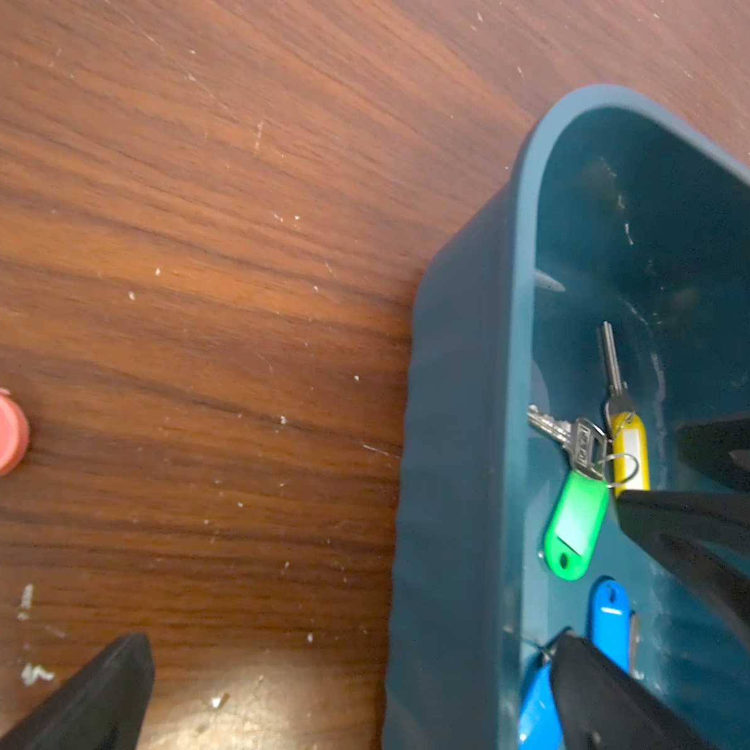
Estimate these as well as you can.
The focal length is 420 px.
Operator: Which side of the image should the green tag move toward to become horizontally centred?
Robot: Left
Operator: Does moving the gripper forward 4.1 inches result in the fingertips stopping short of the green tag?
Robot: No
